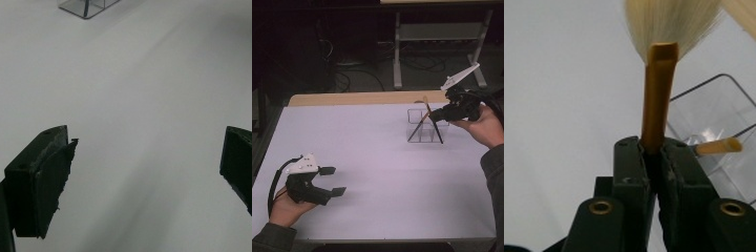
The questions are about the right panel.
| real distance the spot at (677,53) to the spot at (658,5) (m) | 0.014 |
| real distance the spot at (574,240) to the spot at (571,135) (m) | 0.247 |
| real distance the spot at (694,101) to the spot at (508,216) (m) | 0.195 |
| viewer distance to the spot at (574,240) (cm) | 5.8 |
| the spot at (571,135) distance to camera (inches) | 11.8 |
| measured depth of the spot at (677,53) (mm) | 84 |
